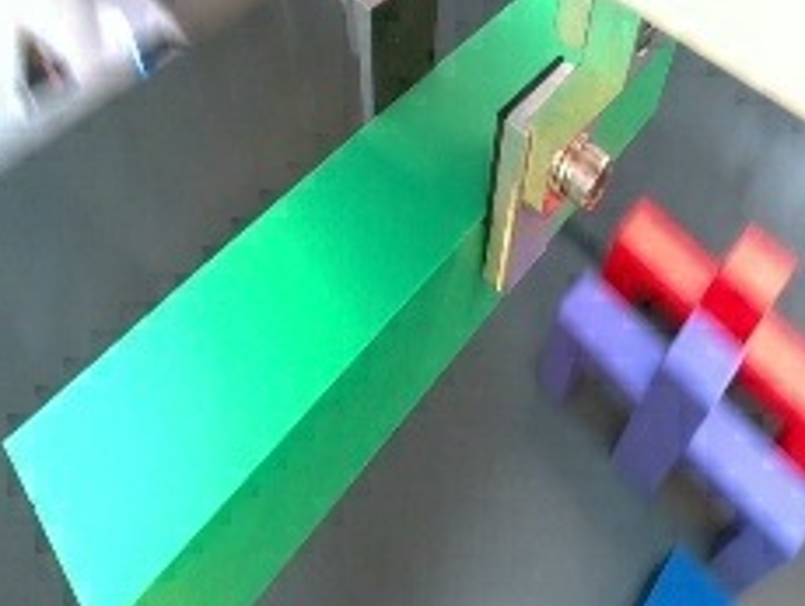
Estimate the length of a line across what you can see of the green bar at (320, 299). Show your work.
Real size ~ 6.1 cm
Endpoints: (242, 236), (426, 386)
Apparent size = sqrt((426 - 242)**2 + (386 - 236)**2) = 237 px
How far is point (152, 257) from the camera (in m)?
0.293
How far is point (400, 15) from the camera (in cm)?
15.4
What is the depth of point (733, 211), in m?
0.401
